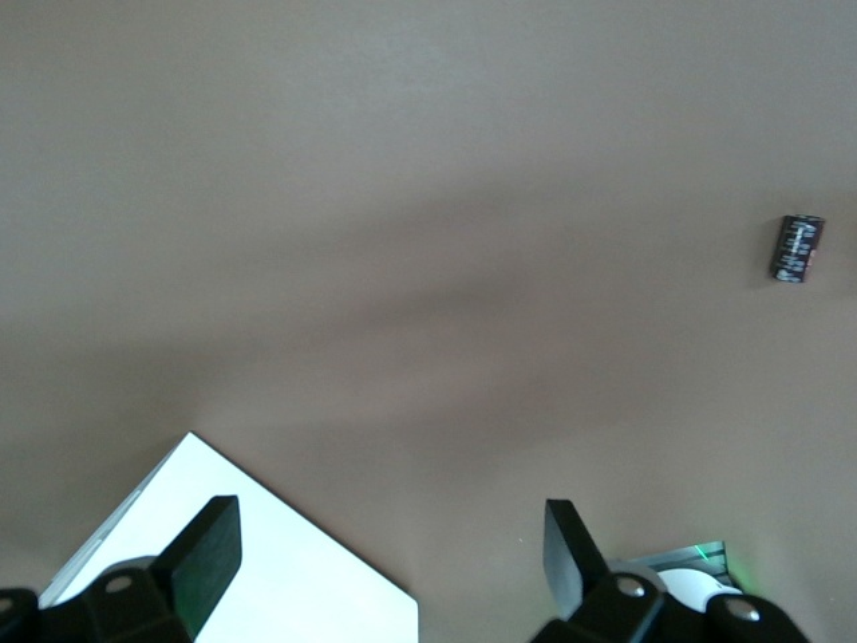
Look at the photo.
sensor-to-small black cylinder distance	480 millimeters
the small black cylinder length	61 millimeters
